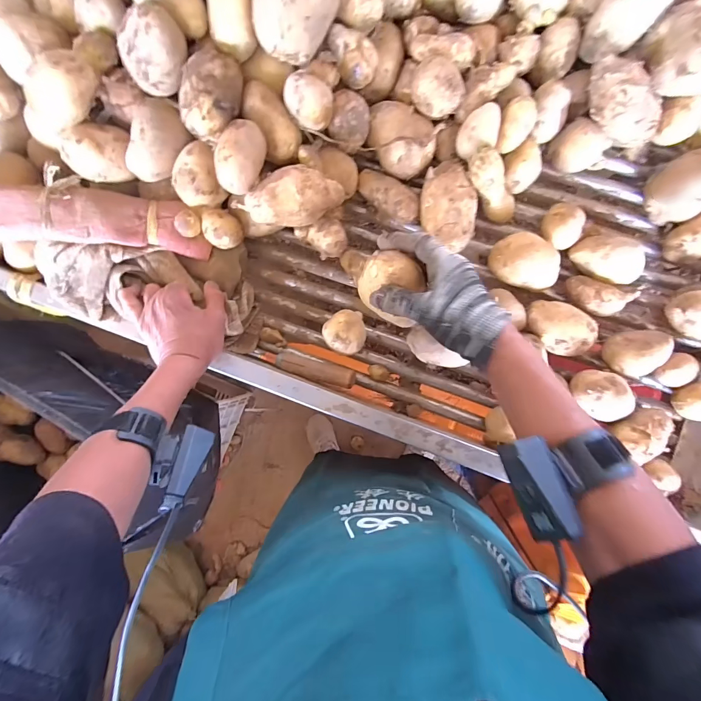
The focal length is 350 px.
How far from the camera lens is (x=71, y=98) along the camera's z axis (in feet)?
1.184

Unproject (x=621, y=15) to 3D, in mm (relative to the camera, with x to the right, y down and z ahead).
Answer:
(294, -364, 384)

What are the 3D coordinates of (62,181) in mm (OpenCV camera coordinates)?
(-334, -197, 412)

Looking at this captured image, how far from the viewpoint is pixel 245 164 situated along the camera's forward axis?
1.221 ft

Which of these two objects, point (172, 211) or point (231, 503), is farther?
point (231, 503)

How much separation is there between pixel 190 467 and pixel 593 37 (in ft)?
2.089

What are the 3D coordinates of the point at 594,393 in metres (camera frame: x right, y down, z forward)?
(0.265, 0.047, 0.384)

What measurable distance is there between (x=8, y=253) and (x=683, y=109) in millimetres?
840

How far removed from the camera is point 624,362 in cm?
40.9

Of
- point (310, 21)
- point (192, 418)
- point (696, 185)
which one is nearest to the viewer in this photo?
point (310, 21)

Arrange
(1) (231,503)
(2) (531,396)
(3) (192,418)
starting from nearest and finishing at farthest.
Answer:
(2) (531,396) < (3) (192,418) < (1) (231,503)

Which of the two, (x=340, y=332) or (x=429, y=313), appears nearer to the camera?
(x=429, y=313)

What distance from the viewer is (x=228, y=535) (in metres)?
1.295

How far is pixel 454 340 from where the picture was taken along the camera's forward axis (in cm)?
31.2

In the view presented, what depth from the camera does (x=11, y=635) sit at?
0.166 m

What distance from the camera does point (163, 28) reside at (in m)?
0.338

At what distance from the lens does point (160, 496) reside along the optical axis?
30.47 inches

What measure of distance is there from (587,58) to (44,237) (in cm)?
66.8

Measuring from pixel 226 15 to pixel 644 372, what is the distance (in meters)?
0.587

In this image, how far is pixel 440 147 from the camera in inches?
17.47

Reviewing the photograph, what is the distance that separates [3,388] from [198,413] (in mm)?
356

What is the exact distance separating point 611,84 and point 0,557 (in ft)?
2.093
